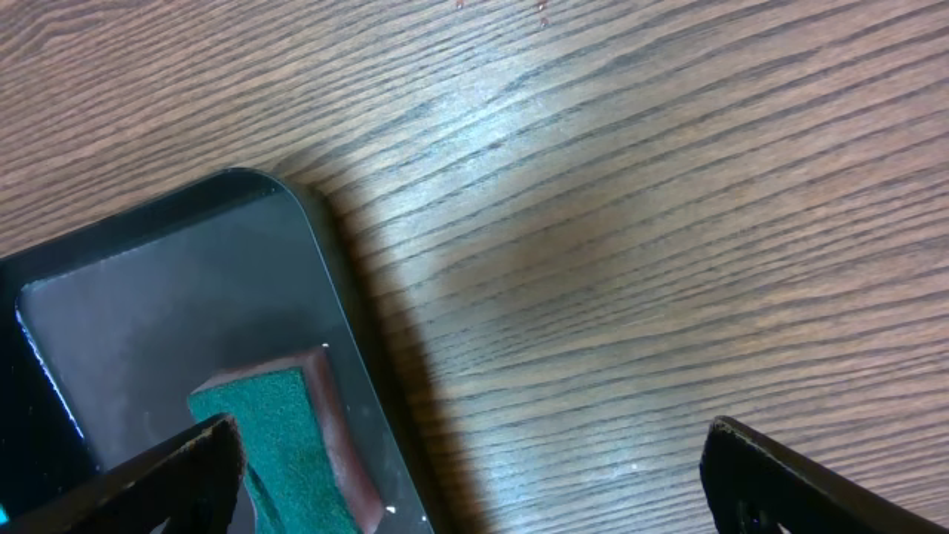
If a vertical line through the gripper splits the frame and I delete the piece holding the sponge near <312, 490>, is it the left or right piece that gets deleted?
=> Left.
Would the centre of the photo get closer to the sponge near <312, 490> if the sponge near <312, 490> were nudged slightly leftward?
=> No.
